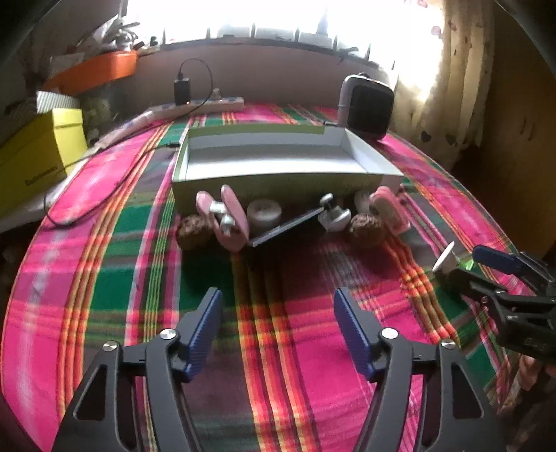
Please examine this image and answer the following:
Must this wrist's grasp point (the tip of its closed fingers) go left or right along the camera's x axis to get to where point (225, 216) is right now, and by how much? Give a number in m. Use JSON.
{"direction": "left", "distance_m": 0.035}

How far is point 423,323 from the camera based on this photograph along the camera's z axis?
12.5 cm

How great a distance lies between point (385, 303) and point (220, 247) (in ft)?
0.430

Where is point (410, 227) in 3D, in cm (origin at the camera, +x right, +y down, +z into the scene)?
(14.6, -0.9, 20.3)

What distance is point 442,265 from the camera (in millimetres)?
148

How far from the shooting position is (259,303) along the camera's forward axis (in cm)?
13.1

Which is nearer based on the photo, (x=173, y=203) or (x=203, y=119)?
(x=173, y=203)

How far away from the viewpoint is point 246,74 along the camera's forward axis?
0.515 metres

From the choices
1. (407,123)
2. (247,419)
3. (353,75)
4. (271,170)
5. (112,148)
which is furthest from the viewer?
(407,123)

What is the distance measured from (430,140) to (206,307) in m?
0.974

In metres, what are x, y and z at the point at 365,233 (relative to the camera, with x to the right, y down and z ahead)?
(0.070, -0.002, 0.162)

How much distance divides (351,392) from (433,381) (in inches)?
2.30

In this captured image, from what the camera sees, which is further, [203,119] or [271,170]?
[203,119]

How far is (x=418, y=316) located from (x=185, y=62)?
757mm

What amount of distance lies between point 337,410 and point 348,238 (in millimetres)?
136

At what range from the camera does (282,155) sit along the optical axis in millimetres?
275

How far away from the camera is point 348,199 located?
213mm

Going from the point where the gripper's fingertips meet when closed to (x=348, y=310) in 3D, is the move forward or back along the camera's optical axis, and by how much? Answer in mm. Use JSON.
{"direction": "back", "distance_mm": 40}

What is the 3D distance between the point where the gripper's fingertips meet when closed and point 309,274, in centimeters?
3.1

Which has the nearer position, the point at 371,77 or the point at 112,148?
the point at 112,148

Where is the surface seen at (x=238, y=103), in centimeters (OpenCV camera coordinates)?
(-9.5, -31.7, 43.7)

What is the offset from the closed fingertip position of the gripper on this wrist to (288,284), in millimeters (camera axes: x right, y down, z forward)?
(8, -2, 13)

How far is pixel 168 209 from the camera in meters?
0.184

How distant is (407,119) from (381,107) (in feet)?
1.649

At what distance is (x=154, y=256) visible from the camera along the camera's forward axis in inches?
5.77

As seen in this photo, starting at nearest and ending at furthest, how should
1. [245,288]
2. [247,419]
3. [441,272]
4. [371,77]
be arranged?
[247,419] → [245,288] → [441,272] → [371,77]

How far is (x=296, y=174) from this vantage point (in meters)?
0.178
